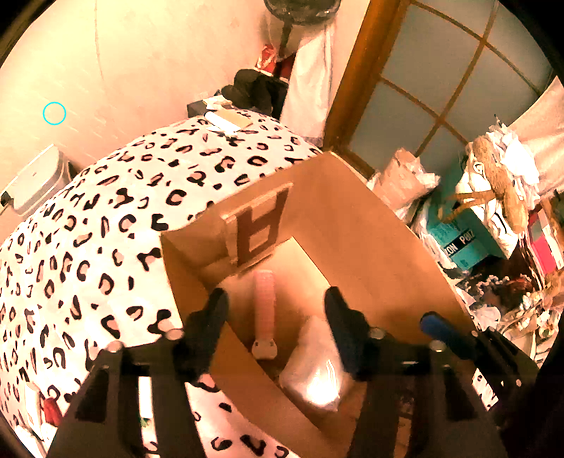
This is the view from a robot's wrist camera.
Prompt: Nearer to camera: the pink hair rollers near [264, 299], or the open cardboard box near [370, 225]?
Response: open cardboard box

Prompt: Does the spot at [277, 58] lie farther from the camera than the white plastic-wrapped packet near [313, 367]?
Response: Yes.

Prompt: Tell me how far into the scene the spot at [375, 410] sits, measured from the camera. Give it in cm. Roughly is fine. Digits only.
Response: 4

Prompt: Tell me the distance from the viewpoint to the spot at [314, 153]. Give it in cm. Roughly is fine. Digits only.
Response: 44

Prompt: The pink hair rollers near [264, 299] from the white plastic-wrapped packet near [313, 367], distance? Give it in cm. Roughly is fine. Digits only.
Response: 9

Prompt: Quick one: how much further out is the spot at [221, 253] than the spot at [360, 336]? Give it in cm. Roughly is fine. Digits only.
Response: 11

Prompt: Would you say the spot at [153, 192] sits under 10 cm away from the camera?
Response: No.

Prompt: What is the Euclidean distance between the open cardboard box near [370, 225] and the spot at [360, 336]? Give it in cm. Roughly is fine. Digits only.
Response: 11

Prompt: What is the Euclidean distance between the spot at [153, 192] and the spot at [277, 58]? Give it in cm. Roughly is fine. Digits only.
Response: 105

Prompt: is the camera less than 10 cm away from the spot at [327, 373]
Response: No.

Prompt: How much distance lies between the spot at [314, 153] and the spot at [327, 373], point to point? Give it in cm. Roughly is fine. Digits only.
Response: 41

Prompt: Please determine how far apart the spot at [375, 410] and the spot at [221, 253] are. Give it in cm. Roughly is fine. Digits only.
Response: 17

